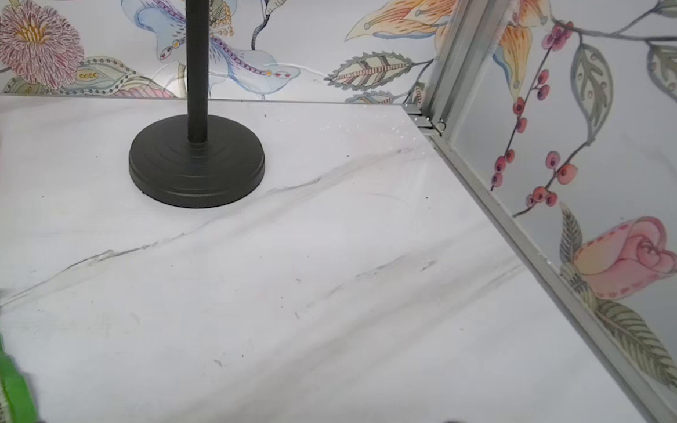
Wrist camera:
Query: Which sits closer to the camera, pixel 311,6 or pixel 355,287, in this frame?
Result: pixel 355,287
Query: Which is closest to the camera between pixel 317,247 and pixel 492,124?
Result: pixel 317,247
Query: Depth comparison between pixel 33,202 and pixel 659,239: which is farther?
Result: pixel 659,239
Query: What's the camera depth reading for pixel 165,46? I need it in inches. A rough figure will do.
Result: 16 inches
